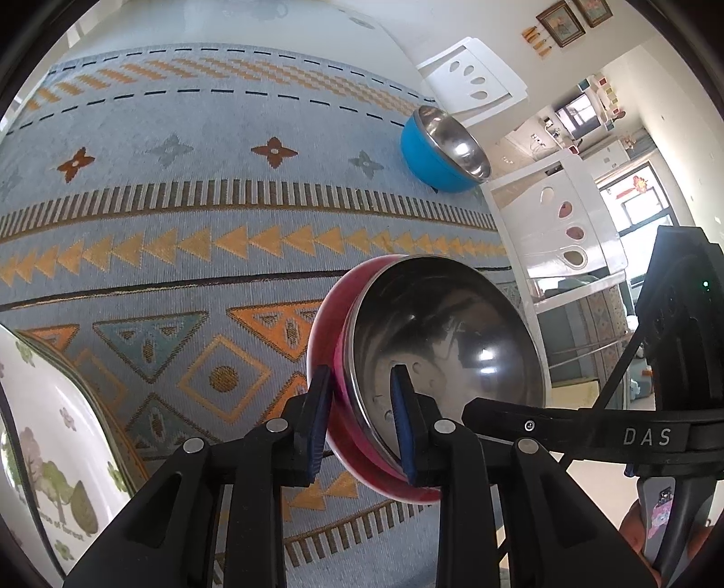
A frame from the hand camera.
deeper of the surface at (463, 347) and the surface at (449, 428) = The surface at (463, 347).
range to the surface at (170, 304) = 150 mm.
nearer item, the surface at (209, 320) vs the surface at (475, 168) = The surface at (209, 320).
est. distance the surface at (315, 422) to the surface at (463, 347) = 114 mm.
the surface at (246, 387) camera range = 161 mm.
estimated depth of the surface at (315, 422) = 82 mm.
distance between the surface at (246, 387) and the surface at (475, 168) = 340 mm.
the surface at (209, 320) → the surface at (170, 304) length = 30 mm.
